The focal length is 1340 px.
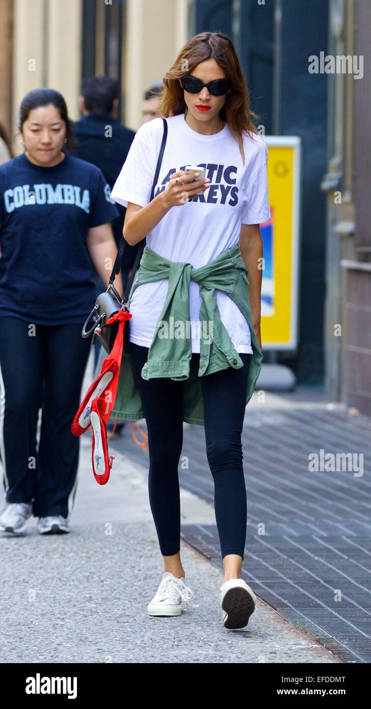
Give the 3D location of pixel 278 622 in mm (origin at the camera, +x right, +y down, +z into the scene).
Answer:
(301, 864, 4348)

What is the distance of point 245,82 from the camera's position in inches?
169

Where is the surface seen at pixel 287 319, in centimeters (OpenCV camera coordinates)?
(81, -28, 1066)

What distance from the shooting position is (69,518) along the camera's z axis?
5.79m

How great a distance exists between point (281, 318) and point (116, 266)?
20.8ft

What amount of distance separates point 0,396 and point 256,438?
2821 mm

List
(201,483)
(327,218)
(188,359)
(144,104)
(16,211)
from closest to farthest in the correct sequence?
(188,359) → (16,211) → (201,483) → (144,104) → (327,218)

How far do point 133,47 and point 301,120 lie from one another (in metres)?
2.36

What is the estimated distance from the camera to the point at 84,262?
5.67 metres

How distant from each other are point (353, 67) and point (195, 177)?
5698 mm

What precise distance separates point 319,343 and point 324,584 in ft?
21.0

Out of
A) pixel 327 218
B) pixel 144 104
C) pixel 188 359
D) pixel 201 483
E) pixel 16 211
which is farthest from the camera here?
pixel 327 218

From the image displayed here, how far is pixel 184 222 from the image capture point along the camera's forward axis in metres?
4.23

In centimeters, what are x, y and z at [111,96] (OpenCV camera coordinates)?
(-41, -144, 752)

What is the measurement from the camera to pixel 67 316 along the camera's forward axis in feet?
18.2

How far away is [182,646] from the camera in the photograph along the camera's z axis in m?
4.05

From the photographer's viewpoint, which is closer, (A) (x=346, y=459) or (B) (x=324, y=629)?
(B) (x=324, y=629)

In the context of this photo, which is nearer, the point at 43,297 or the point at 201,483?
the point at 43,297

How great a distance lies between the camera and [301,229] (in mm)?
11086

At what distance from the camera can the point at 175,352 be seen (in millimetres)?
4188

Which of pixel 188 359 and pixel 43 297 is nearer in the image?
pixel 188 359

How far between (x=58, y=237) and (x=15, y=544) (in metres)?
1.27

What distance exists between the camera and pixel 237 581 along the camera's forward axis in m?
4.05
